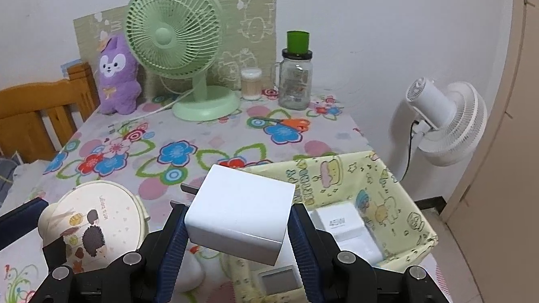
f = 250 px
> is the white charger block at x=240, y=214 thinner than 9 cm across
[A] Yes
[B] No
[A]
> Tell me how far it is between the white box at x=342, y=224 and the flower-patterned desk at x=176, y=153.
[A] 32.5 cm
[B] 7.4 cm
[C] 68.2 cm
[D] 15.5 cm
[A]
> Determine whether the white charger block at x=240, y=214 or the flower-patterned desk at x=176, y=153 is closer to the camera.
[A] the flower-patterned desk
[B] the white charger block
[B]
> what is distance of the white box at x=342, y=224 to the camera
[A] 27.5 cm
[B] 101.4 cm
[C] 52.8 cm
[A]
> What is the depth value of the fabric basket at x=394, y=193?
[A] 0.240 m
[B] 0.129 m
[A]
